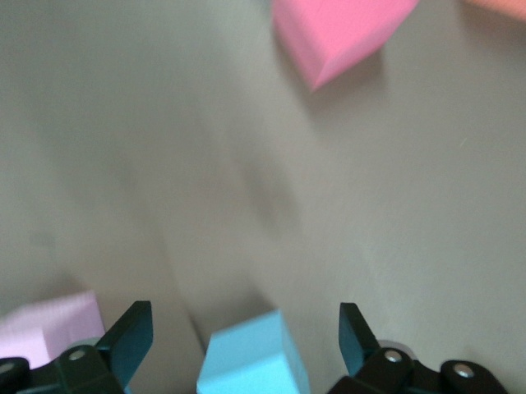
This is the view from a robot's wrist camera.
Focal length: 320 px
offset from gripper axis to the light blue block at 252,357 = Right: 0.003 m, down: 0.034 m
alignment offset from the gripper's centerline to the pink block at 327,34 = Right: 0.044 m, up: 0.152 m
